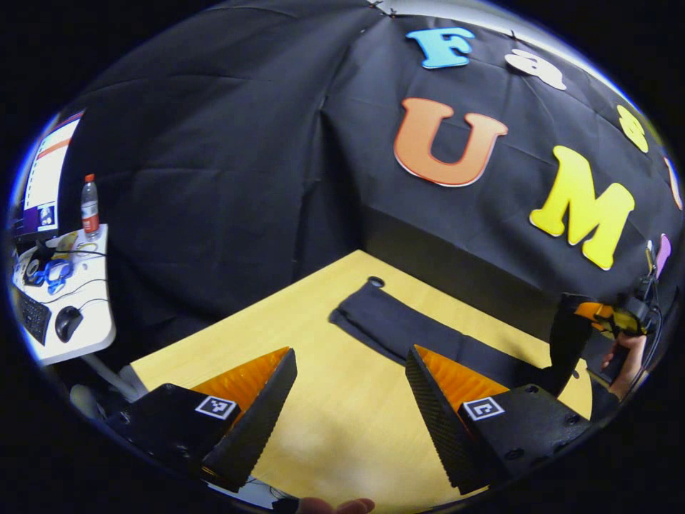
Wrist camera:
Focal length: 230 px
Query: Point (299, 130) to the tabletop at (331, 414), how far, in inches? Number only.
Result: 33.1
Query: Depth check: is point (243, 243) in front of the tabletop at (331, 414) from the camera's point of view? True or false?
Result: False.
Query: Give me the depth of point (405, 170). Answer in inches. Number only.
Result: 23.5
